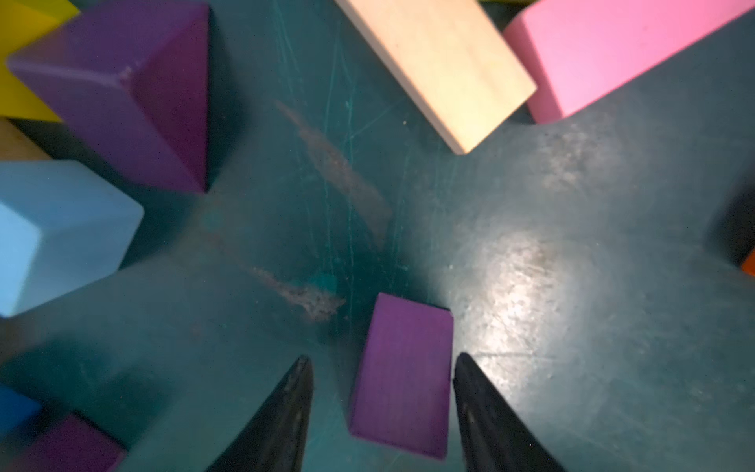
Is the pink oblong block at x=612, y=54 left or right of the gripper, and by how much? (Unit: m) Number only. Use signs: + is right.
0.060
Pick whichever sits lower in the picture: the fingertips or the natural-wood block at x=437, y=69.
The fingertips
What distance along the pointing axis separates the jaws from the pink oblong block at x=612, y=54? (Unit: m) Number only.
0.018
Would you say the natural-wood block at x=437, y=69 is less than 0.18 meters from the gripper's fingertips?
Yep
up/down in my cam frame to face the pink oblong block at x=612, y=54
up
